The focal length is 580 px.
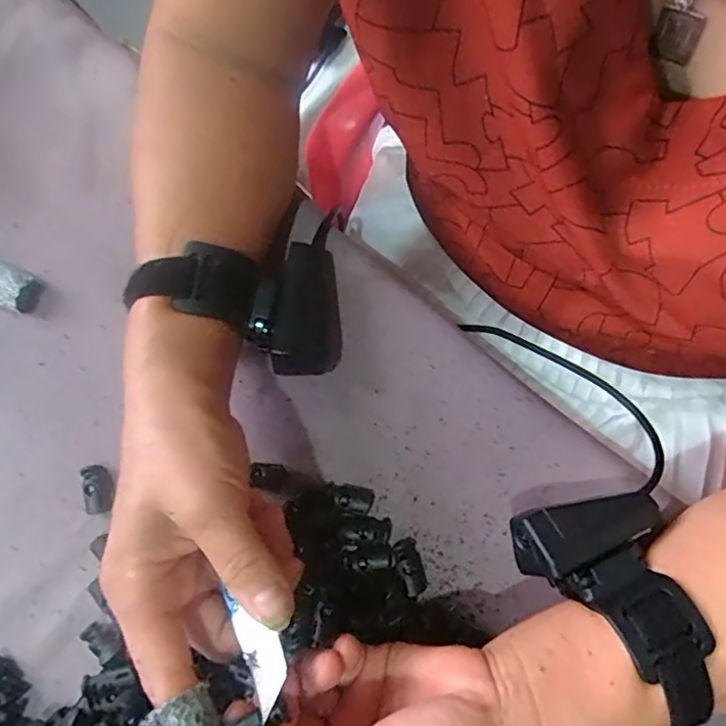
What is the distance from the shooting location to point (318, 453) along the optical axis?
336mm

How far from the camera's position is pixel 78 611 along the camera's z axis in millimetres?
328

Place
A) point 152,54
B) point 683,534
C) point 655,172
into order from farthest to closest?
point 152,54
point 683,534
point 655,172

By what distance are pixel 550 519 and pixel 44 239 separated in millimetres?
350

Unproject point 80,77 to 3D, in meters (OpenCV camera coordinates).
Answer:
(-0.189, -0.191, 0.404)

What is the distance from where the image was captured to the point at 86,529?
1.107ft

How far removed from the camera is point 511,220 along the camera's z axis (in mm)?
270

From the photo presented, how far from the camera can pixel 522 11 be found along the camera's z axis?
0.20 m

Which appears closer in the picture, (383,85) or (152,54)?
(383,85)

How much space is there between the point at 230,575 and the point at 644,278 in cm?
21.1

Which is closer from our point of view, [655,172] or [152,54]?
[655,172]

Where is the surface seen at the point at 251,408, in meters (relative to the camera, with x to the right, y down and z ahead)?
(-0.064, 0.027, 0.342)

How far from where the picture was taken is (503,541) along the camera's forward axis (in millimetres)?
314

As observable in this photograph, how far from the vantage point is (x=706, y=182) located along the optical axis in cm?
22.0

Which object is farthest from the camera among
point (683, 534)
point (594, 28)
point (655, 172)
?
point (683, 534)

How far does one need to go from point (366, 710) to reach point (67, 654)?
0.576 ft

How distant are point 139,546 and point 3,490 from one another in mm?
164

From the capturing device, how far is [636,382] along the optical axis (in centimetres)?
37.5

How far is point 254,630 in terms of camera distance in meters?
0.24

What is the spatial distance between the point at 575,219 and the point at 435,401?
135mm

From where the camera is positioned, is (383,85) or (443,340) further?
(443,340)

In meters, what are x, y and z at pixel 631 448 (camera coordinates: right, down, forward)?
(0.182, 0.058, 0.385)

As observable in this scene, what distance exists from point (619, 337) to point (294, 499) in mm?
204
